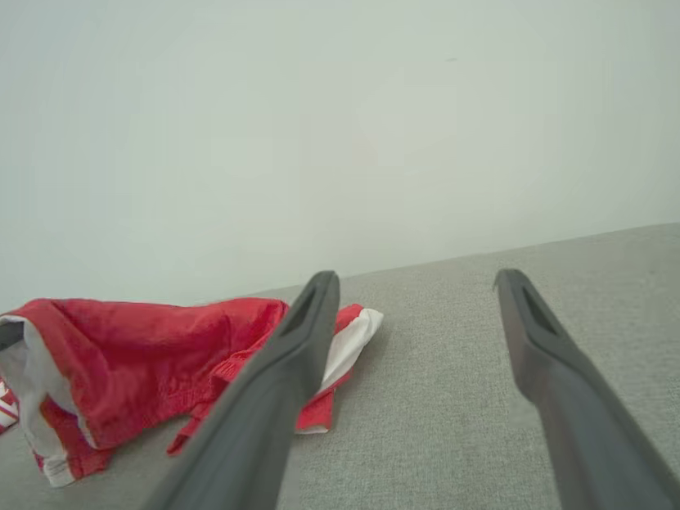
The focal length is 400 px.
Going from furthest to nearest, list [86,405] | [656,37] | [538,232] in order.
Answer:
[538,232], [656,37], [86,405]

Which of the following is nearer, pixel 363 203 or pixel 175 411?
pixel 175 411

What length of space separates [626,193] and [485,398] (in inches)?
17.50

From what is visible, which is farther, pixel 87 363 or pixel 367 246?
pixel 367 246

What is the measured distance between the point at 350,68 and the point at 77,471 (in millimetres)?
504

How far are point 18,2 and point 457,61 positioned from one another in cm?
61.2

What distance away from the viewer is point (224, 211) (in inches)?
26.19

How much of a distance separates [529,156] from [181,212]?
1.768 feet

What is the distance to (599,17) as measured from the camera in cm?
44.2

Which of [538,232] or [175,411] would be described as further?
[538,232]

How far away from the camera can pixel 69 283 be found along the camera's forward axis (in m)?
0.786

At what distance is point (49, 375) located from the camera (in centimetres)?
29.0

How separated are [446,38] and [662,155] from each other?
0.335 metres

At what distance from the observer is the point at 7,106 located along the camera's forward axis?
2.189 ft

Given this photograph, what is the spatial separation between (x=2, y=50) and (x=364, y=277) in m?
0.630

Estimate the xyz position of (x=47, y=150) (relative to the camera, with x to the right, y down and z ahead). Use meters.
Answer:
(-0.449, -0.163, 0.684)

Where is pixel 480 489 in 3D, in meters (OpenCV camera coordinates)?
(0.075, 0.125, 0.206)

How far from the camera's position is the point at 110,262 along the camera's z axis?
0.749 meters

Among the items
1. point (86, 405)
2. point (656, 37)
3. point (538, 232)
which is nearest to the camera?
point (86, 405)

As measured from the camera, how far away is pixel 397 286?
0.432 meters

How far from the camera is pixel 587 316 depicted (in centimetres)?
29.3

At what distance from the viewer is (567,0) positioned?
444 millimetres

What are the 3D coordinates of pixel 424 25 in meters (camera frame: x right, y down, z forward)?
(0.107, -0.292, 0.496)
